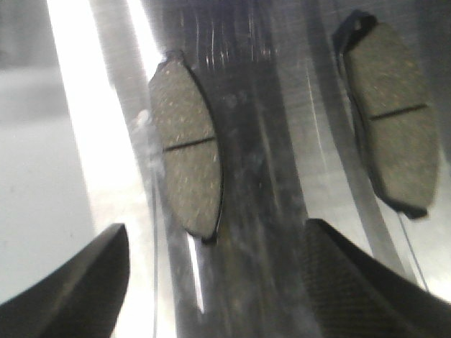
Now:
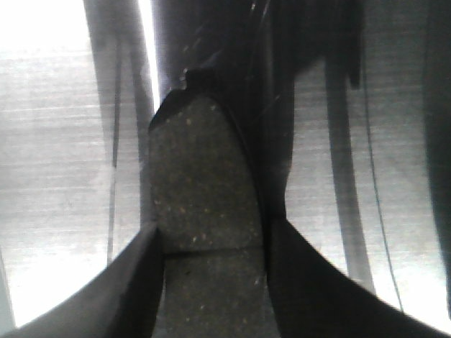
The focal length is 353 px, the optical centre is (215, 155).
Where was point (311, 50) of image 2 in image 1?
[243, 29]
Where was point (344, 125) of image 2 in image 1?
[270, 66]
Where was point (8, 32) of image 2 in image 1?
[87, 46]
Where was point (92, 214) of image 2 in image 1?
[136, 142]
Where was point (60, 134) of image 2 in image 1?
[116, 96]
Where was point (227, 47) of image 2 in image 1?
[200, 35]
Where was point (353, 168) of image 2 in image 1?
[280, 90]
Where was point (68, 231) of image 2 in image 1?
[123, 155]
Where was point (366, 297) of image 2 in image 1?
on the gripper
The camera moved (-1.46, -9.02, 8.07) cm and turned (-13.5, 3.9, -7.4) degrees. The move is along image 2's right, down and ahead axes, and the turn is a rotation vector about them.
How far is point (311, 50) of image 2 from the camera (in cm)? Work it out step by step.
Match in image 1: (243, 29)
Lens distortion: small
With the camera's turn undone = (243, 29) rotated by (13.5, -3.9, 7.4) degrees = (244, -70)
Parallax in y = -70 - 50 = -120 px
Pixels from centre = -70 - 155 = -225 px
Depth = (focal length * move down - pixels from centre * move ahead) / parallax = (353 * (-9.02) - (-225) * 8.07) / (-120) = (-3184.06 - (-1815.75)) / (-120) = -1368.31 / (-120) = 11.4 cm
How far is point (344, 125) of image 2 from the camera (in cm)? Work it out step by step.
Match in image 1: (270, 66)
Lens distortion: small
With the camera's turn undone = (270, 66) rotated by (13.5, -3.9, 7.4) degrees = (267, -21)
Parallax in y = -21 - 125 = -146 px
Pixels from centre = -21 - 155 = -176 px
Depth = (focal length * move down - pixels from centre * move ahead) / parallax = (353 * (-9.02) - (-176) * 8.07) / (-146) = (-3184.06 - (-1420.32)) / (-146) = -1763.74 / (-146) = 12.1 cm
